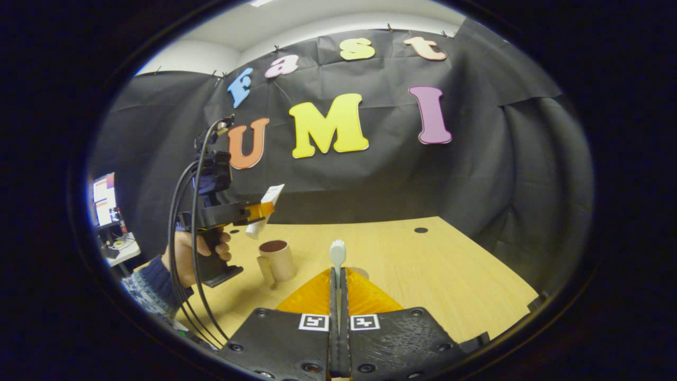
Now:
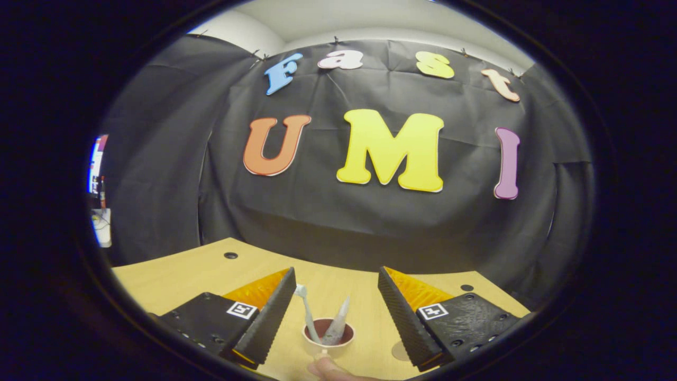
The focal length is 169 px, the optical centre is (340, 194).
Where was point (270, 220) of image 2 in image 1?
[257, 198]
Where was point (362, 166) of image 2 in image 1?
[307, 144]
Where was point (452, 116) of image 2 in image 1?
[372, 88]
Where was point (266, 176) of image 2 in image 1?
[247, 168]
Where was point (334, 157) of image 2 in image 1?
[288, 142]
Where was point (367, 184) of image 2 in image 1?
[314, 155]
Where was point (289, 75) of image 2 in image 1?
[246, 88]
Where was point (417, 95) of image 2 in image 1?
[342, 80]
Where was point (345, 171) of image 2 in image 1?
[297, 150]
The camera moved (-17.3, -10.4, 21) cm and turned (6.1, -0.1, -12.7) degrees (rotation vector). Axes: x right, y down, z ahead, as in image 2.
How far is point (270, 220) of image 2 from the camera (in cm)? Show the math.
In image 1: (257, 198)
Lens distortion: too large to triangulate
Depth by eye: about 61.3 cm
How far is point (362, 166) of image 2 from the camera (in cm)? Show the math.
In image 1: (307, 144)
Lens distortion: too large to triangulate
Depth by eye: about 56.6 cm
